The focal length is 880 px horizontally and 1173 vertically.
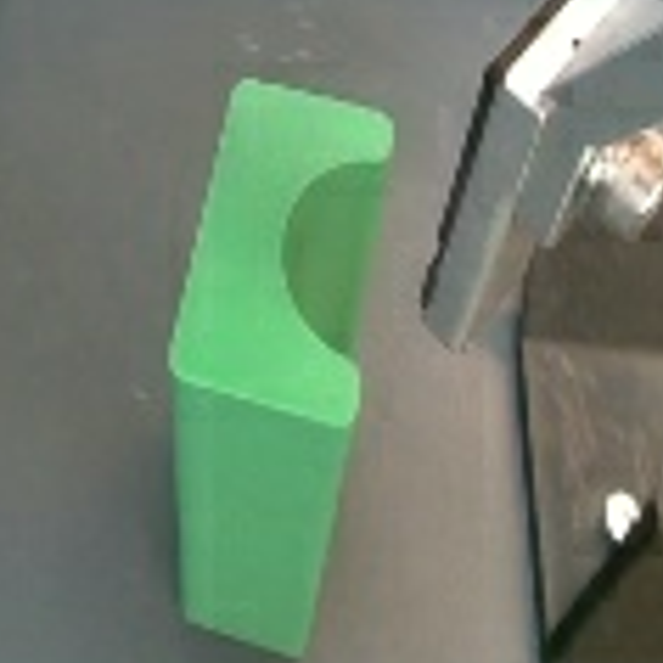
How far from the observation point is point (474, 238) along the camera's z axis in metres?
0.135

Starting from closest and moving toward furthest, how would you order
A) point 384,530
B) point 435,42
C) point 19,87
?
point 384,530
point 19,87
point 435,42

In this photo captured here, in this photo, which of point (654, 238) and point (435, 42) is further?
point (435, 42)

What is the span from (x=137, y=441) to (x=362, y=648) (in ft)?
0.260

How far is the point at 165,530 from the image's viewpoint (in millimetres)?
255

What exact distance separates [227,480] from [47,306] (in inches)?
4.81

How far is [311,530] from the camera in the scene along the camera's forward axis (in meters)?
0.194

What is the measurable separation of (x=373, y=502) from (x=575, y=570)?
57 mm

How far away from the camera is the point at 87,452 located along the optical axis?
0.261m

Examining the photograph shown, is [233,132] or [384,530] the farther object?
[384,530]

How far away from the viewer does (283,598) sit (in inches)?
8.70

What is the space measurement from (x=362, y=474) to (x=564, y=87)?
16.7 centimetres

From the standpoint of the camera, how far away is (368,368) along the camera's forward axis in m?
0.286

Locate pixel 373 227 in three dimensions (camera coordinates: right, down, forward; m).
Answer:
(0.009, -0.018, 0.205)

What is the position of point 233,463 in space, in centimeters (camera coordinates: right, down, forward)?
(-2.0, 2.0, 18.0)

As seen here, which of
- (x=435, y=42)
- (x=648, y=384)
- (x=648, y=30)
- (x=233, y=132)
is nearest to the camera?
(x=648, y=30)

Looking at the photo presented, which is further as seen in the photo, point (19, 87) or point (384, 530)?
point (19, 87)

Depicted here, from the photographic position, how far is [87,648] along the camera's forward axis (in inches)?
9.38

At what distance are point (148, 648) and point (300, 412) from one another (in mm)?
105

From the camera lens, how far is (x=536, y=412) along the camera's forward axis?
10.97 inches

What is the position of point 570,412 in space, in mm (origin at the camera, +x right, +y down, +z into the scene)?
(71, 18, 280)

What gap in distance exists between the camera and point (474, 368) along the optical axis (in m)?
0.291

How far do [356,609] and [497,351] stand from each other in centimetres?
8.1
